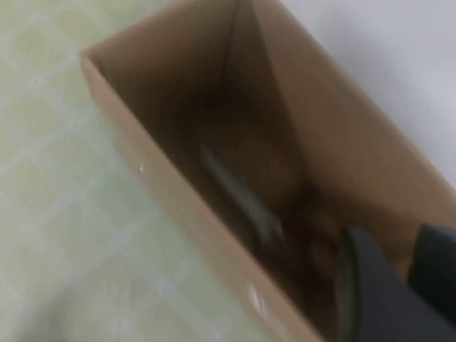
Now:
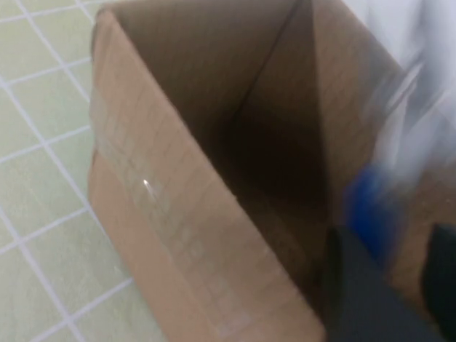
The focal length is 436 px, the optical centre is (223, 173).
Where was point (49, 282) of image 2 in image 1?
[94, 218]
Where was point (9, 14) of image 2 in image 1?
[15, 11]
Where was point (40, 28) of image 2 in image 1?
[43, 17]
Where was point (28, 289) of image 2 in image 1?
[81, 225]
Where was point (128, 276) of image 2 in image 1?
[149, 205]
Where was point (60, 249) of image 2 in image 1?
[96, 194]
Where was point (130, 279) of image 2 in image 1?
[151, 208]
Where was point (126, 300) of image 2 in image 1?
[150, 222]
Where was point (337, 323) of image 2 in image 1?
on the gripper
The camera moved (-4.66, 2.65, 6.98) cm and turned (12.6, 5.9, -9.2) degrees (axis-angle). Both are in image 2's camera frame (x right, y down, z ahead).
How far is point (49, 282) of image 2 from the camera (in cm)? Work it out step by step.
Same point in image 1: (94, 218)
Lens distortion: small
Corrected for the turn = (94, 218) rotated by (-12.6, -5.9, 9.2) degrees = (22, 295)
Parallax in x = 22 − 49 = -27 px
Pixels from centre = 22 − 223 = -201 px
Depth = (focal length × move right − pixels from centre × move ahead) ÷ parallax = (436 × (-4.66) − (-201) × 6.98) ÷ (-27) = (-2031.76 − (-1402.98)) ÷ (-27) = -628.78 ÷ (-27) = 23.3 cm
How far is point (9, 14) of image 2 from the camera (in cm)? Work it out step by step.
Same point in image 1: (15, 11)
Lens distortion: small
Corrected for the turn = (15, 11) rotated by (-12.6, -5.9, 9.2) degrees = (-6, 74)
Parallax in y = 74 − 14 = 60 px
Pixels from centre = 74 − 173 = -99 px
Depth = (focal length × move down − pixels from centre × move ahead) ÷ parallax = (436 × 2.65 − (-99) × 6.98) ÷ 60 = (1155.4 − (-691.02)) ÷ 60 = 1846.42 ÷ 60 = 30.8 cm
